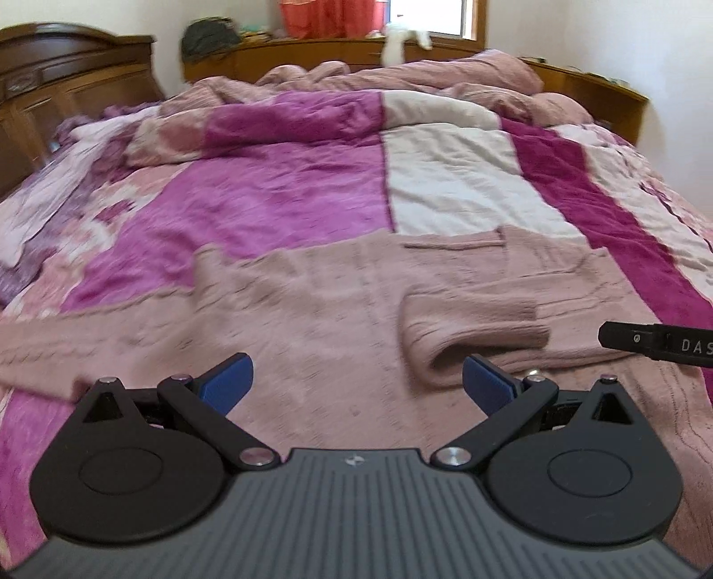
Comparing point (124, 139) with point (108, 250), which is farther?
point (124, 139)

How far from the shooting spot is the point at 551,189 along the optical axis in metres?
0.544

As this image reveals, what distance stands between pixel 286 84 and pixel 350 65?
124.0 centimetres

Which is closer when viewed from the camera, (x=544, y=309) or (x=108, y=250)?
(x=544, y=309)

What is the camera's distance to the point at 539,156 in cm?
58.6

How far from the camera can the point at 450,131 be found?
0.634 metres

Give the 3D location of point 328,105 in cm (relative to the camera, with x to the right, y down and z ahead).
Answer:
(-6.5, -39.0, 67.2)

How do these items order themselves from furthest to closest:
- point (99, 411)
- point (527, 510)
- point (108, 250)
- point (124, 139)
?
point (124, 139) → point (108, 250) → point (99, 411) → point (527, 510)

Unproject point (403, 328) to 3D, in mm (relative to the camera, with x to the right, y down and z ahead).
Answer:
(37, 40, 269)

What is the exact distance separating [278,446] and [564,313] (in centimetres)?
28.0

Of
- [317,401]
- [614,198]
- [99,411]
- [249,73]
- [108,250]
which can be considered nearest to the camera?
[99,411]

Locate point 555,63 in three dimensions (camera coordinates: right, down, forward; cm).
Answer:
(179.4, -195.7, 214.0)

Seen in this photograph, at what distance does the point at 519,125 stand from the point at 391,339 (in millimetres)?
672

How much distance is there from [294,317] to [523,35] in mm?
3170

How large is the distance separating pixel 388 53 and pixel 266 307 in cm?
216.0

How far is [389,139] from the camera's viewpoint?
2.181 feet

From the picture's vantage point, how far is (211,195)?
492 mm

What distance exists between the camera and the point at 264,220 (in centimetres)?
42.6

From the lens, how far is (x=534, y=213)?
449 millimetres

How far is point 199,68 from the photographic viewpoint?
1842 mm

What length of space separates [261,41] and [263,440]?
255.3 centimetres

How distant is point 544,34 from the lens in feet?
6.523

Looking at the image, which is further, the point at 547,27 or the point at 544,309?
the point at 547,27
